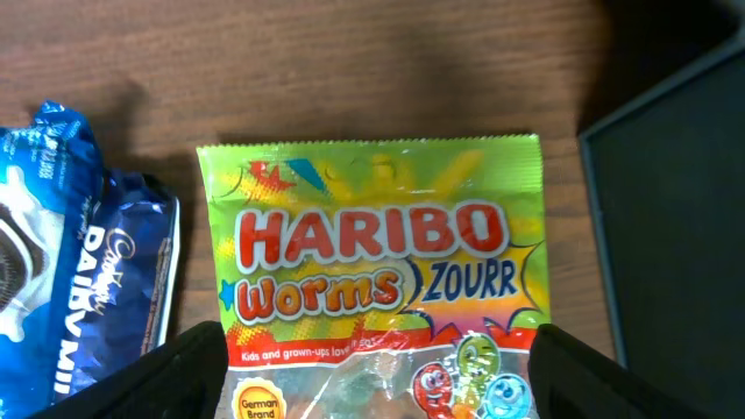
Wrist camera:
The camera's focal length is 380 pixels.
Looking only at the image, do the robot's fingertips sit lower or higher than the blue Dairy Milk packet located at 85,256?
Lower.

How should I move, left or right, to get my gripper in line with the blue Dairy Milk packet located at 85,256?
Left.

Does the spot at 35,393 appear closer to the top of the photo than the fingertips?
No.

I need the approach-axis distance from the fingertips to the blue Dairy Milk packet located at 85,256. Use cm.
4.7 cm.

